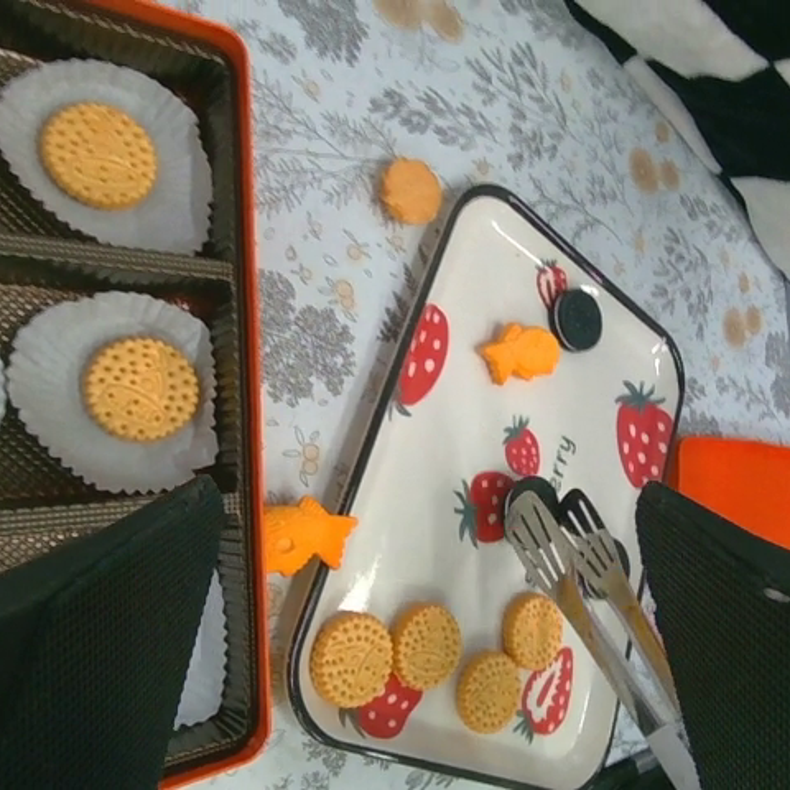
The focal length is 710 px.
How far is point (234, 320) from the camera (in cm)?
31.7
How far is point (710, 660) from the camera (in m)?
0.11
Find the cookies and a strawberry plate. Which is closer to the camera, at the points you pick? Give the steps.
Cookies: at (425, 647), depth: about 40.4 cm
Strawberry plate: at (464, 412), depth: about 45.3 cm
Compare the depths: 40.4 < 45.3
Closer to the camera: cookies
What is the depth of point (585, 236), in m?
0.55
